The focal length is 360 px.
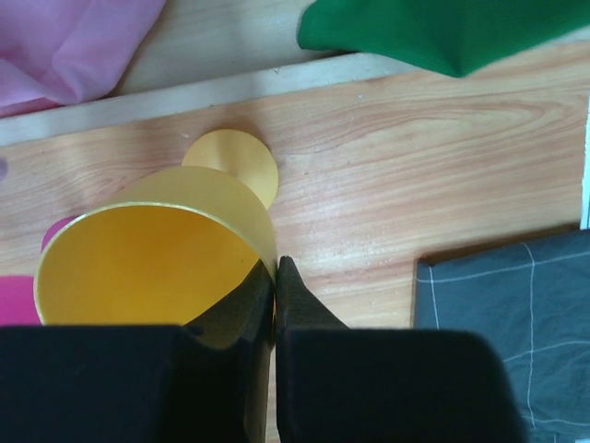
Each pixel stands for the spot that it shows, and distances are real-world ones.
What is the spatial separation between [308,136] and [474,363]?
267 mm

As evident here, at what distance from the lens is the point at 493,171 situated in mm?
306

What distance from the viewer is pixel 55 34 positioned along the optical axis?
24.3cm

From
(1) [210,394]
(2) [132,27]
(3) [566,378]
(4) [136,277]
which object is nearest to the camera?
(1) [210,394]

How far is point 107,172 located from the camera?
286mm

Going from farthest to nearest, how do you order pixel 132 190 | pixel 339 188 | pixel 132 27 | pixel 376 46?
pixel 339 188 > pixel 132 27 > pixel 376 46 > pixel 132 190

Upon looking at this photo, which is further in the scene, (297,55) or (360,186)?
(360,186)

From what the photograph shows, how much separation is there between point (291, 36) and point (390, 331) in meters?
0.27

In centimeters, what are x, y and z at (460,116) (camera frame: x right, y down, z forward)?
(13.7, -8.3, 28.9)

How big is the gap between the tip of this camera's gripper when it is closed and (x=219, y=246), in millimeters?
52

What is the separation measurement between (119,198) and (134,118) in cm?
13.2

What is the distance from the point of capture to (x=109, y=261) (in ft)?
0.49

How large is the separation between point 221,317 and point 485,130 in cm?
29.1

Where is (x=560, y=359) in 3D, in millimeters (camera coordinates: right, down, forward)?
(261, 137, 345)

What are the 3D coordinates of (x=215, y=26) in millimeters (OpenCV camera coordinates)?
(-55, -137, 253)

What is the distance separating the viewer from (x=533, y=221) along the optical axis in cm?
32.4

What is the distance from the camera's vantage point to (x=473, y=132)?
0.29 meters

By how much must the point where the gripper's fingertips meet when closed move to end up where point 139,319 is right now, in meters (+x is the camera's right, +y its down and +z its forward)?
(-0.060, 0.024, 0.006)

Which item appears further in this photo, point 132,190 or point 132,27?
point 132,27

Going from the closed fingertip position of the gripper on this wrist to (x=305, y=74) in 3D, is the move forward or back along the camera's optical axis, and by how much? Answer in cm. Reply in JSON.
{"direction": "forward", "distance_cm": 7.3}

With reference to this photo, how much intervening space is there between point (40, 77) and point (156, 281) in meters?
0.18

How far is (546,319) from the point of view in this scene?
329 mm

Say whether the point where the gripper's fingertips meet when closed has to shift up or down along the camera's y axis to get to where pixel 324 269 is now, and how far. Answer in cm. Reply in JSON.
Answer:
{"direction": "down", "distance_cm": 2.6}

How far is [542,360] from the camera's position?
1.132 feet

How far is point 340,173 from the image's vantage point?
0.30 m

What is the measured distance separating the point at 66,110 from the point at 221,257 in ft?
0.46

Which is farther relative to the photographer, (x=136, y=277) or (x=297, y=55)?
(x=297, y=55)
